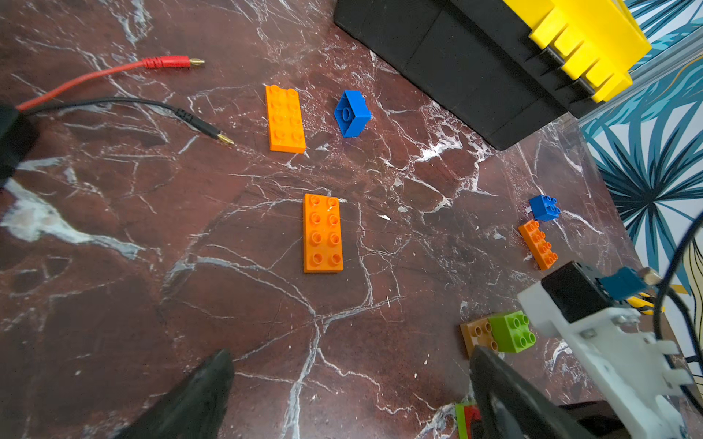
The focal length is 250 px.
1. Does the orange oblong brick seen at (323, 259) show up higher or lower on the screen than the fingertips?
higher
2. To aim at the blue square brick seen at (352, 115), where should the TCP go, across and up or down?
0.003 metres right, 0.063 metres up
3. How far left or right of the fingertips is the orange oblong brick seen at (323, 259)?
0.022 metres left
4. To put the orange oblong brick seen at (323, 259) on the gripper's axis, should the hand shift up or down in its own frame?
down
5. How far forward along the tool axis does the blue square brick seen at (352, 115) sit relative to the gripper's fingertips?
about 0.211 metres
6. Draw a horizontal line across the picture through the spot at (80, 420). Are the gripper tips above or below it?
above
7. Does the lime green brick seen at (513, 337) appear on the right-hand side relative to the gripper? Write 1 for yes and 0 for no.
1
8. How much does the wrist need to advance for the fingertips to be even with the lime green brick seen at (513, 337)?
about 0.102 metres
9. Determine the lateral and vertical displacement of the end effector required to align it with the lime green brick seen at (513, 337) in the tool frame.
0.159 metres right, 0.117 metres down
